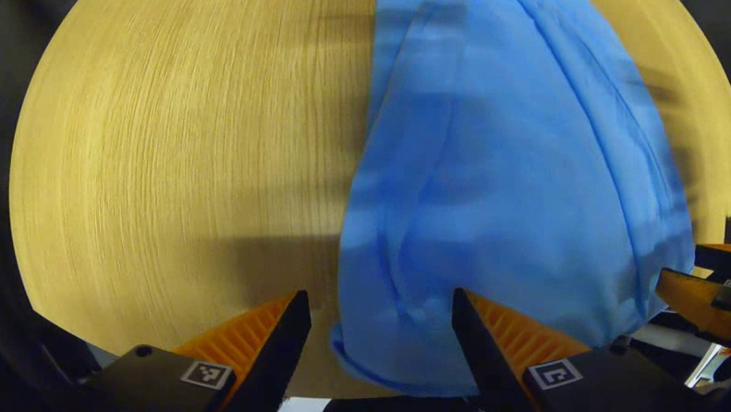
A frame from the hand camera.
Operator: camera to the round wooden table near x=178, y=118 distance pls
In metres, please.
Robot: Looks like 0.177 metres.
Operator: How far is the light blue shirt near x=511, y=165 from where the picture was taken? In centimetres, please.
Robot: That's 17.3 centimetres.
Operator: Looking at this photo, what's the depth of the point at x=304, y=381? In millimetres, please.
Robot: Maybe 178 millimetres.
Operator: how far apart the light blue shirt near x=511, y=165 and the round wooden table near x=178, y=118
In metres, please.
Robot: I get 0.236 metres.
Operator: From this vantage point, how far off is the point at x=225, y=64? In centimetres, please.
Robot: The depth is 17.5 centimetres.
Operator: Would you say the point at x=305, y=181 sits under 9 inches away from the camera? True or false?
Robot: true
